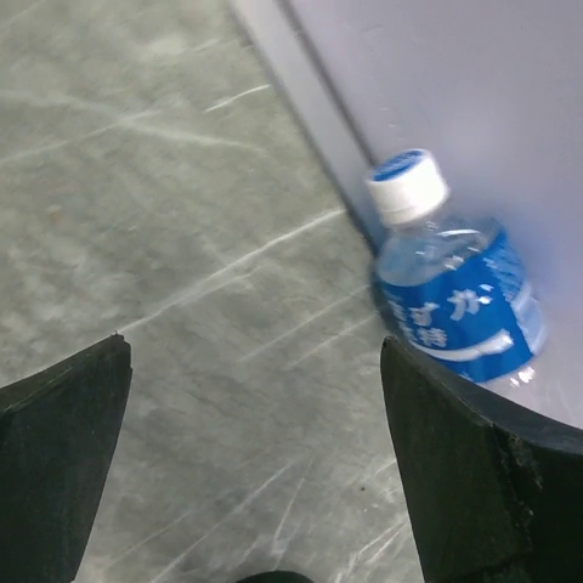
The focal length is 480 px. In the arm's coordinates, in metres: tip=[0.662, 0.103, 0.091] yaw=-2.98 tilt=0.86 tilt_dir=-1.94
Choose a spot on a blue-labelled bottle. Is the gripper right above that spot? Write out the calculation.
Blue-labelled bottle: pixel (450, 270)
Going straight down, the gripper lands at: (183, 310)
Error right in the picture ≈ 0.105 m
Error up in the picture ≈ 0.016 m
Picture right, in the arm's axes = (cos(yaw), sin(yaw)) = (cos(-2.98), sin(-2.98)) = (-0.987, -0.161)
Picture up, in the arm's axes = (-sin(yaw), cos(yaw)) = (0.161, -0.987)
Move = error right × picture right + error up × picture up = 0.105 × (-0.987, -0.161) + 0.016 × (0.161, -0.987) = (-0.101, -0.033) m
New position = tip + move = (0.662, 0.103) + (-0.101, -0.033) = (0.561, 0.070) m
Distance to move = √((-0.101)² + (-0.033)²) = 0.106 m
Lined up (within 0.02 m)? 0.106 ≥ 0.02, so no
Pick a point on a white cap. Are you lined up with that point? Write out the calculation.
White cap: pixel (406, 185)
Going straight down, the gripper lands at: (183, 310)
Error right in the picture ≈ 0.087 m
Error up in the picture ≈ 0.053 m
Picture right, in the arm's axes = (cos(yaw), sin(yaw)) = (cos(-2.98), sin(-2.98)) = (-0.987, -0.161)
Picture up, in the arm's axes = (-sin(yaw), cos(yaw)) = (0.161, -0.987)
Move = error right × picture right + error up × picture up = 0.087 × (-0.987, -0.161) + 0.053 × (0.161, -0.987) = (-0.077, -0.066) m
New position = tip + move = (0.662, 0.103) + (-0.077, -0.066) = (0.585, 0.037) m
Distance to move = √((-0.077)² + (-0.066)²) = 0.101 m
Lined up (within 0.02 m)? 0.101 ≥ 0.02, so no
